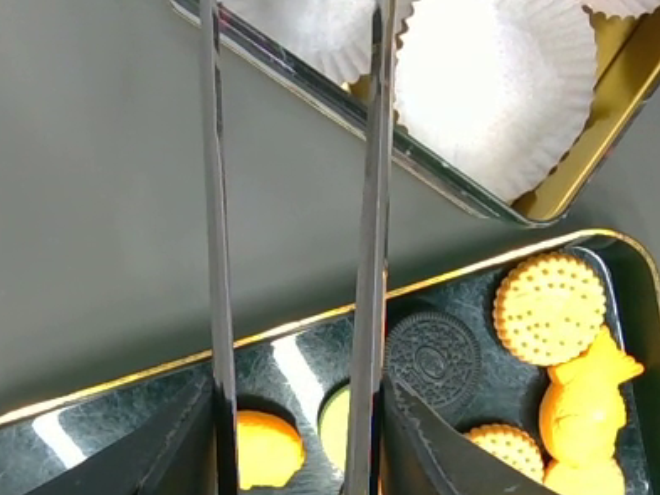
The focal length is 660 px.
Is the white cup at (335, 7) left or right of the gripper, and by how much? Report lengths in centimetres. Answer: Right 1.4 centimetres
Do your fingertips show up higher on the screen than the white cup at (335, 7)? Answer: No
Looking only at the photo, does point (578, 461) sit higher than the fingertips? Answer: No
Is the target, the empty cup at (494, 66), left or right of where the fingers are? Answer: Right
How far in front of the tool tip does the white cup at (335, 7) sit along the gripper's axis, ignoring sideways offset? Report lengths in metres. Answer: About 0.171 metres
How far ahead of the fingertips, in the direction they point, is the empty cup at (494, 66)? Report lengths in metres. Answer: About 0.154 metres
